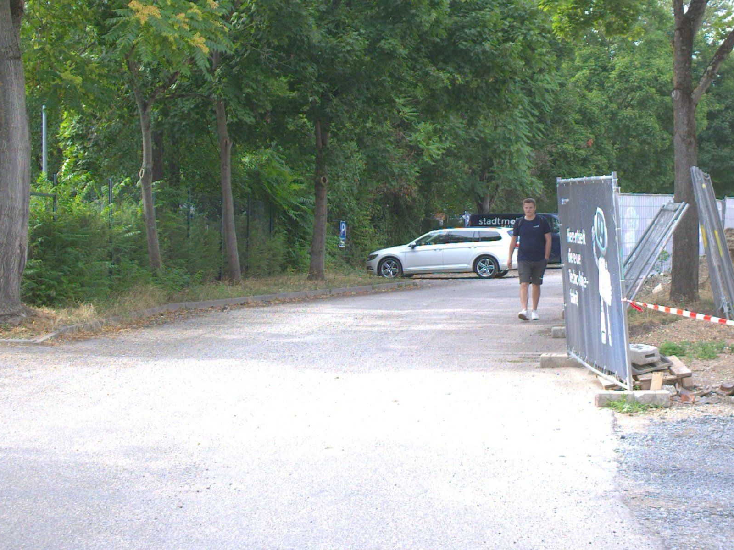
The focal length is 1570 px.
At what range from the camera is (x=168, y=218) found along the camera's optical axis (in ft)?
87.3

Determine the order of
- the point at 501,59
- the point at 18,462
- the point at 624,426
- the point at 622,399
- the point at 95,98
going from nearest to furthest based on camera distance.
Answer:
1. the point at 18,462
2. the point at 624,426
3. the point at 622,399
4. the point at 95,98
5. the point at 501,59

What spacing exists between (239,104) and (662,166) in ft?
139

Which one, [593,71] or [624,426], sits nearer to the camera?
[624,426]

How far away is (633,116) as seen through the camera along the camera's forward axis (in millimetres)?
68825

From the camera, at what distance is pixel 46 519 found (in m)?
8.22

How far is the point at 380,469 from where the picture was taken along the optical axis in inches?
399

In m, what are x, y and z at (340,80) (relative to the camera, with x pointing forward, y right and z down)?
(32.75, -0.56, -4.03)

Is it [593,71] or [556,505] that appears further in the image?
[593,71]

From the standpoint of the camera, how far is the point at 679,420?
12.5 metres

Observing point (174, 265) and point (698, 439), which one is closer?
point (698, 439)

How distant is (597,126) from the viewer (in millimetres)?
67425

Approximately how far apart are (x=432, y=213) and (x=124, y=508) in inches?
1734

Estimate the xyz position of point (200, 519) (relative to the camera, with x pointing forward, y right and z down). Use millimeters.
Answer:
(8345, -882, 1290)

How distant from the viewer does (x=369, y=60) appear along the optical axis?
35.1 m

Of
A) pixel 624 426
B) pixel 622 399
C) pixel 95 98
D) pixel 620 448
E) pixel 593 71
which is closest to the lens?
pixel 620 448

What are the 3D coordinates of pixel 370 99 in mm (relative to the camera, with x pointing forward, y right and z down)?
(32156, 83, -3569)

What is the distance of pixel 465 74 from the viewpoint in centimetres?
3333

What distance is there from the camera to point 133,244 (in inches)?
1054

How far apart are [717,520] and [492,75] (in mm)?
25822

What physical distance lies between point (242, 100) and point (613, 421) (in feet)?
59.7

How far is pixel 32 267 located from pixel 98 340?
52.5 inches

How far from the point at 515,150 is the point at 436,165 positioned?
2.98 metres
